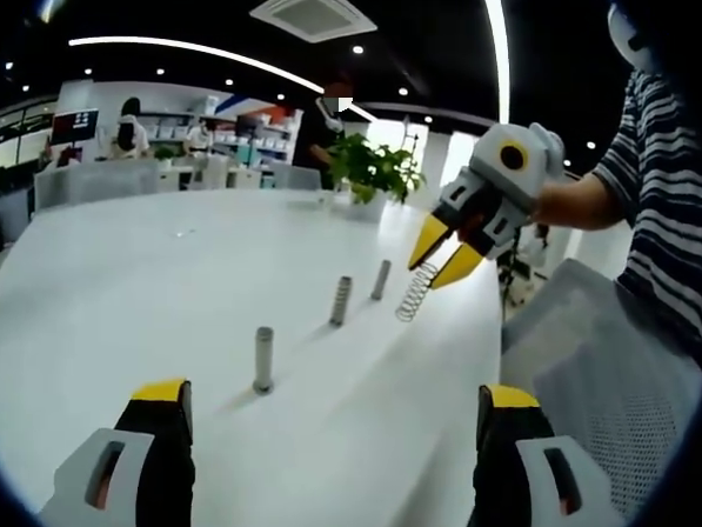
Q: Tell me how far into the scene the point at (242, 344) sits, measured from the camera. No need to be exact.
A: 21 cm.
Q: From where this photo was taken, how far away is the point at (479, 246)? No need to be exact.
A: 18 cm.
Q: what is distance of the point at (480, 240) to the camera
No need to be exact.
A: 19 cm.
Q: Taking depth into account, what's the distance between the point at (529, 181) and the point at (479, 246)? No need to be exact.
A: 8 cm.
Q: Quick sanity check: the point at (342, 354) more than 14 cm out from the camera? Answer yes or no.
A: Yes.
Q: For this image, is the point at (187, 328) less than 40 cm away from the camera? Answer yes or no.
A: Yes.
